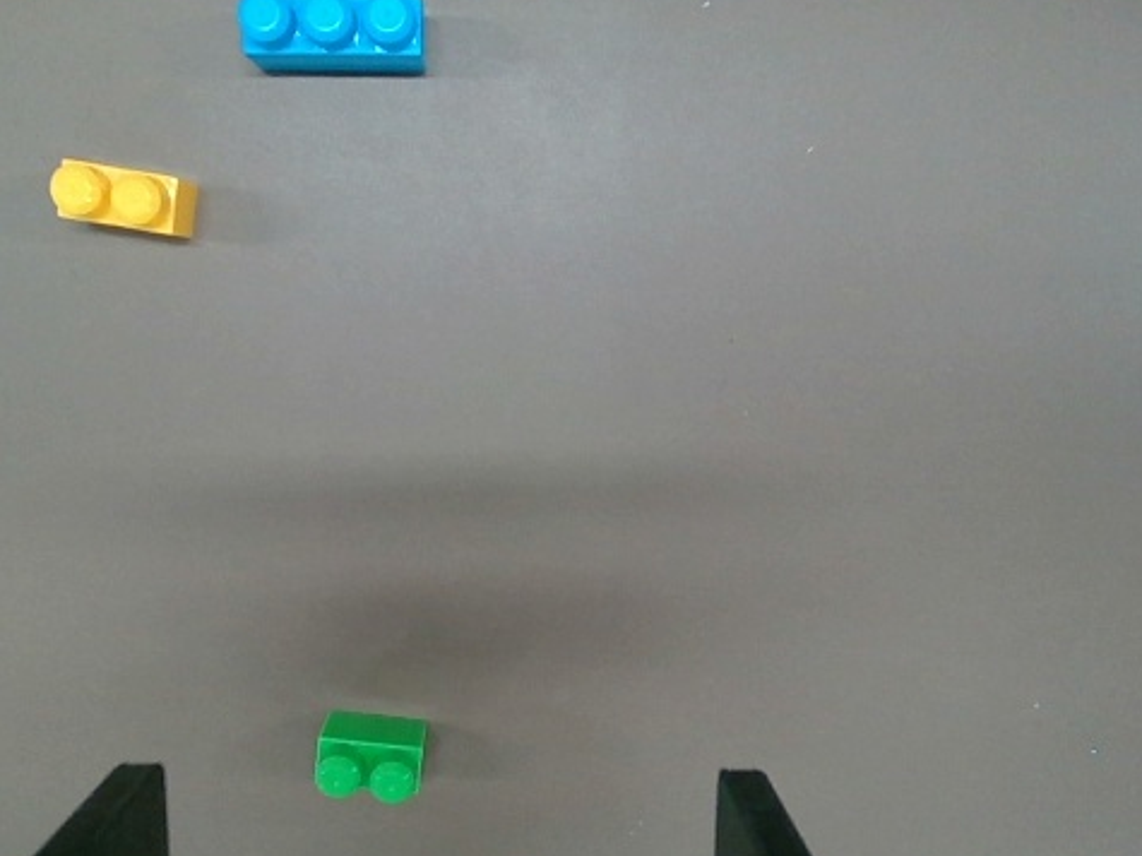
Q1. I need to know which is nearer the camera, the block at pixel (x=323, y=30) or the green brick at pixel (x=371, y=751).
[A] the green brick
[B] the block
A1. B

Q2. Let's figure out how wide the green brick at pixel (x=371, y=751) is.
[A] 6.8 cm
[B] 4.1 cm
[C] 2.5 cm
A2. B

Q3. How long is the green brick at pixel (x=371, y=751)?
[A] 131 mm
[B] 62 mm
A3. B

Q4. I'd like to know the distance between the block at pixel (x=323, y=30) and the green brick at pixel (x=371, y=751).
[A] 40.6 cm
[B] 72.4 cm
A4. A

